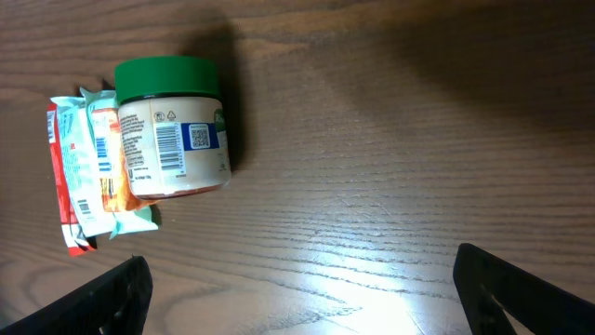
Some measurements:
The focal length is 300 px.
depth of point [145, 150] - 17.8cm
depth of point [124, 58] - 26.3cm
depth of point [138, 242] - 28.3cm
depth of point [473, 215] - 17.7cm
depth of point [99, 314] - 7.2cm
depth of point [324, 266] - 21.6cm
